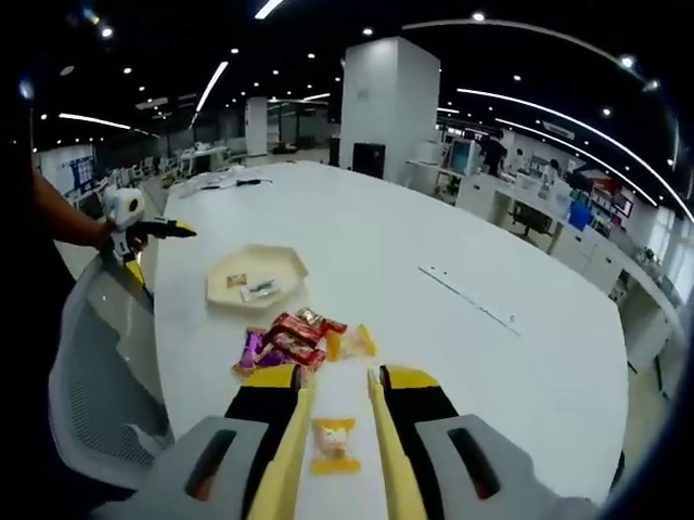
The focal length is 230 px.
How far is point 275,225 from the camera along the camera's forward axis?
690 millimetres

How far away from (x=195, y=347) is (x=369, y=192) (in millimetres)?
977

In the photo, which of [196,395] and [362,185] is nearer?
[196,395]

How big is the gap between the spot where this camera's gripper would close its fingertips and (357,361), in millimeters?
208

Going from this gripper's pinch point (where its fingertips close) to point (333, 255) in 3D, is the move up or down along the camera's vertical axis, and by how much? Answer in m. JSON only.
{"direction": "up", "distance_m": 0.081}

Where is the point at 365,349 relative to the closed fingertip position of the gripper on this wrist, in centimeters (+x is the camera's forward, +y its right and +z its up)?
(20.7, 2.5, -7.3)

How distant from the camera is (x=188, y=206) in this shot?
2.852 ft

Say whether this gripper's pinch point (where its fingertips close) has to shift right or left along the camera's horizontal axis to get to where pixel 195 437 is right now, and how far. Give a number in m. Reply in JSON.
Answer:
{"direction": "left", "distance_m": 0.056}

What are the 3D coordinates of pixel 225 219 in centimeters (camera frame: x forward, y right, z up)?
(73.1, -41.9, 16.6)

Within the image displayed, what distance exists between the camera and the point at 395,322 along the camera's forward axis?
386 millimetres

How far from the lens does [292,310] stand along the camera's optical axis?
15.62 inches

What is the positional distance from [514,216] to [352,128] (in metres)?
2.62

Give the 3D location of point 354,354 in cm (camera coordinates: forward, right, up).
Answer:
(32.6, 1.7, -13.4)

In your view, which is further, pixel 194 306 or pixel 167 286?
pixel 167 286

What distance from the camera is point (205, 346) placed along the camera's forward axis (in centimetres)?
30.9

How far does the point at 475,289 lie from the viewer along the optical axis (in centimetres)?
46.9

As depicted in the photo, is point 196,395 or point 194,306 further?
point 194,306

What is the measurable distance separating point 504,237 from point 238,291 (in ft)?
3.09

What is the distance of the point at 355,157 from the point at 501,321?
2798 millimetres

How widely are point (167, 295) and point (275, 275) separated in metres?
0.26

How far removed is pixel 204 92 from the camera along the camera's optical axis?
12.437ft

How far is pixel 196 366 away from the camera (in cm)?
27.4

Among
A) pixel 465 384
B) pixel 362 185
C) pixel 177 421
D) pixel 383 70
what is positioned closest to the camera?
pixel 177 421

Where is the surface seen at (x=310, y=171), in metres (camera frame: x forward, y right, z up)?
(1.452, -0.216, 0.638)

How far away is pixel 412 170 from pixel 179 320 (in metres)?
3.13

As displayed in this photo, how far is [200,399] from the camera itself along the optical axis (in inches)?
9.11

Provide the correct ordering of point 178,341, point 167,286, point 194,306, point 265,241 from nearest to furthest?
point 178,341 → point 194,306 → point 167,286 → point 265,241
